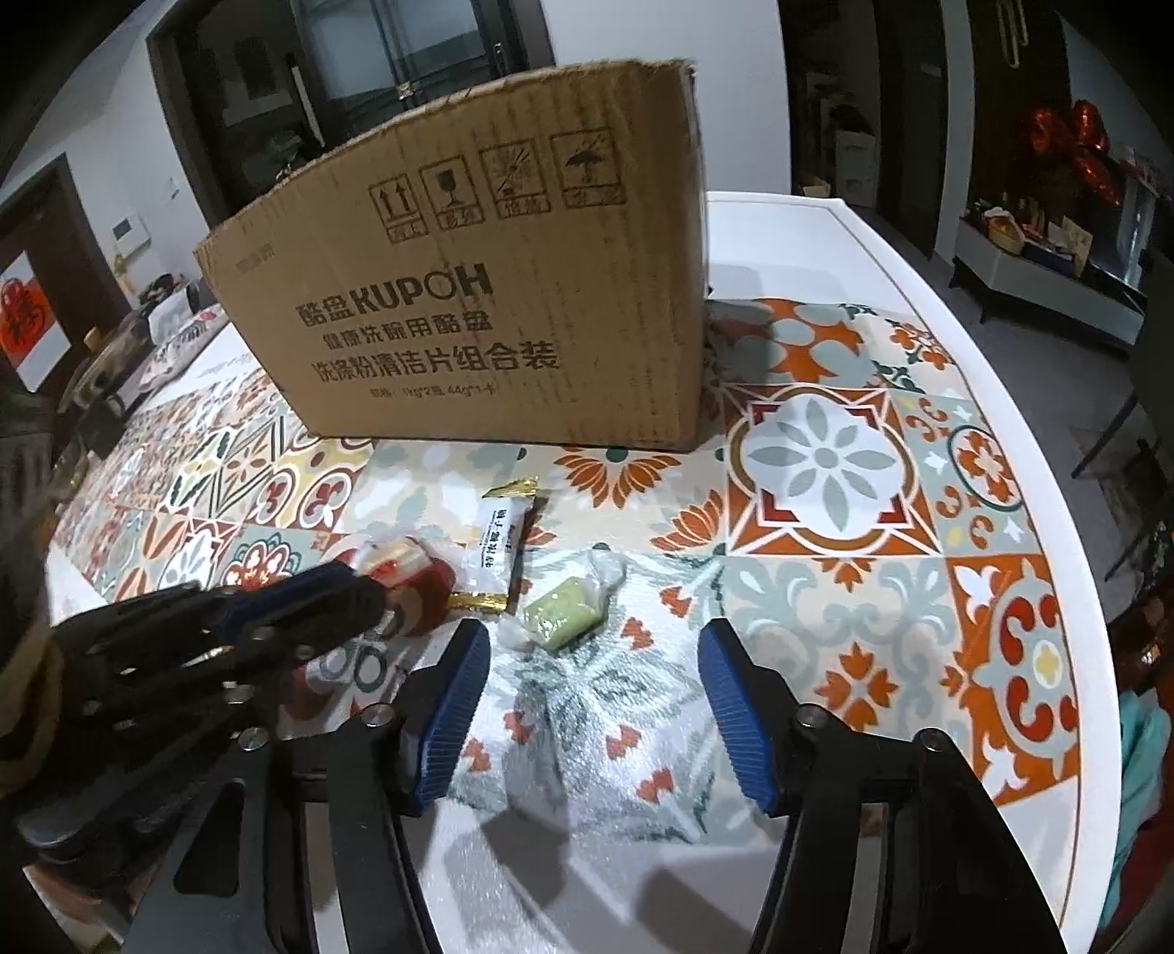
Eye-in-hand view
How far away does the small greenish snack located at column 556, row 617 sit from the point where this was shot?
14.6 cm.
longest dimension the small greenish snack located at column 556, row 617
2.6 cm.
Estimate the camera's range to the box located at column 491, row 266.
12.8 cm.
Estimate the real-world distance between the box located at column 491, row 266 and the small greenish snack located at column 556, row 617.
11.6 cm.
